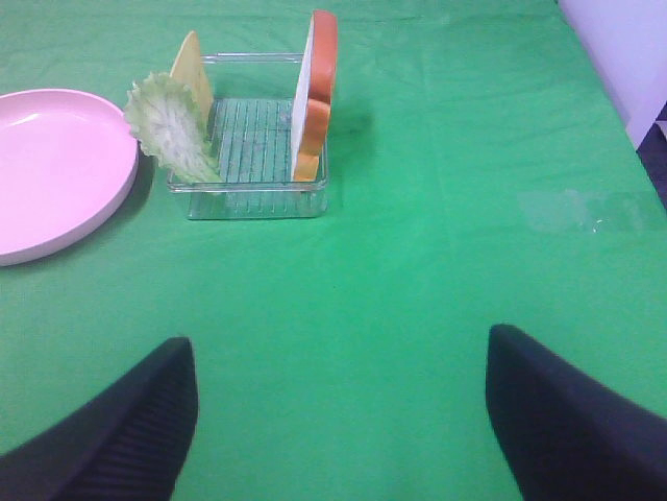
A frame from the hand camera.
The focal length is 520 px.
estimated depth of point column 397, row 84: 0.582 m
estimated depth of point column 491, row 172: 0.496 m
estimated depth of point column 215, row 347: 0.376 m
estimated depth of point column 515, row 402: 0.105 m
